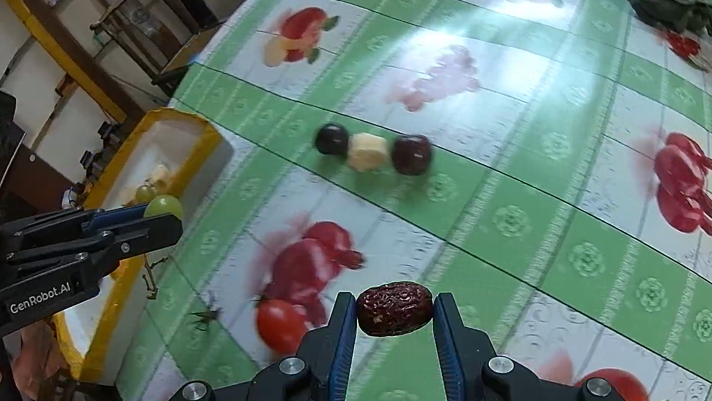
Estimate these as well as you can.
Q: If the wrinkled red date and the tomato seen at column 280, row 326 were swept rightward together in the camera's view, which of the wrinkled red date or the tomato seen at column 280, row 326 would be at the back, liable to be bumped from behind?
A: the tomato
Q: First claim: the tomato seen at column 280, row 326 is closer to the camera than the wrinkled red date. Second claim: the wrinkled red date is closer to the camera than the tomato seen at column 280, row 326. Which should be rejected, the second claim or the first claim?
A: the first claim
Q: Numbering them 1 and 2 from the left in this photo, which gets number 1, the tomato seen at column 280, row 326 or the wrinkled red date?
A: the tomato
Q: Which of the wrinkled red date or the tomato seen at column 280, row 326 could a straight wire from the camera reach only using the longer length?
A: the tomato
